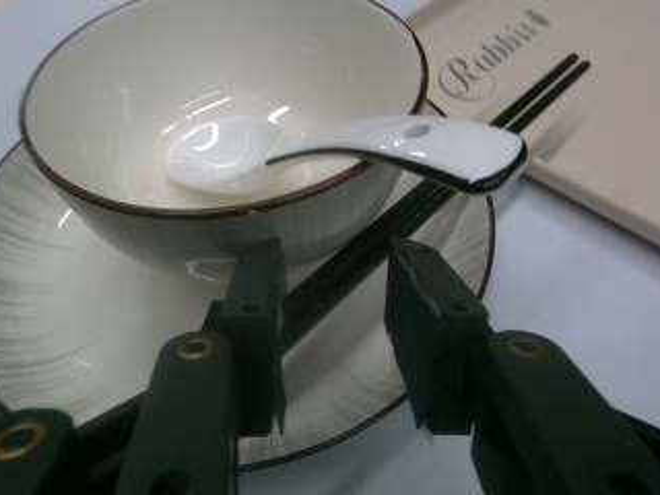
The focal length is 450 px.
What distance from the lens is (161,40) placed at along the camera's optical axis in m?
0.158

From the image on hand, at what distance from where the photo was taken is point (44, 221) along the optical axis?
0.167 metres

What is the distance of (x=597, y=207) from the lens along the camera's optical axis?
187 mm

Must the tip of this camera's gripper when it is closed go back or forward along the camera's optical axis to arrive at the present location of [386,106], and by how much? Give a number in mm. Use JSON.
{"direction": "forward", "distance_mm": 25}

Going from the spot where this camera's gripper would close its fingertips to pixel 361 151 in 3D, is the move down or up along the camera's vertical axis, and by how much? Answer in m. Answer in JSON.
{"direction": "up", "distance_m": 0.028}

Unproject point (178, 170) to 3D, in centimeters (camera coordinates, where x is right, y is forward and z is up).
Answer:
(-5.7, 16.2, 2.9)

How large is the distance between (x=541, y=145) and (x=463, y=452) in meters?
0.144

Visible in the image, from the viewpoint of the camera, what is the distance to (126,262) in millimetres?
166

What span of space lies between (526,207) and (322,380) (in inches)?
4.57

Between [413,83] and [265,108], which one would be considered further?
[265,108]

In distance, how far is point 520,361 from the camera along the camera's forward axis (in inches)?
2.64

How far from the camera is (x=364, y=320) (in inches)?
6.12

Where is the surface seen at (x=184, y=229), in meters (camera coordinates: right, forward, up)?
(-0.033, 0.099, 0.004)

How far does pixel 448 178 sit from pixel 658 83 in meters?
0.227

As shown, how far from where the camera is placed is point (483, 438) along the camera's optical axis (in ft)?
0.239

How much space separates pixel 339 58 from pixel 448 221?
70mm

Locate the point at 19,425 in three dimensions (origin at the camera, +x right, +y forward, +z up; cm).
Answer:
(-4.0, 5.4, -2.3)

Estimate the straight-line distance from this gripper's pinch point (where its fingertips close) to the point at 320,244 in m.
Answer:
0.012

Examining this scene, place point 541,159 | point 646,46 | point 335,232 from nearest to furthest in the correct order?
point 335,232, point 541,159, point 646,46

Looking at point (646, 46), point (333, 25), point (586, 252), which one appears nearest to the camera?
point (333, 25)

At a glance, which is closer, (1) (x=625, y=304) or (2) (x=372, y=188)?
(2) (x=372, y=188)

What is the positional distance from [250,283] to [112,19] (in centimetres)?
12.5

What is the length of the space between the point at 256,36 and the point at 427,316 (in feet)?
0.438

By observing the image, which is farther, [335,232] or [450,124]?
[335,232]

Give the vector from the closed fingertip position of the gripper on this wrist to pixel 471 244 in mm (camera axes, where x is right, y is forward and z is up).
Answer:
(46, 37, 9)

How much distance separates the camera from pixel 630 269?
0.178m

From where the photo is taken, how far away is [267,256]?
100 mm
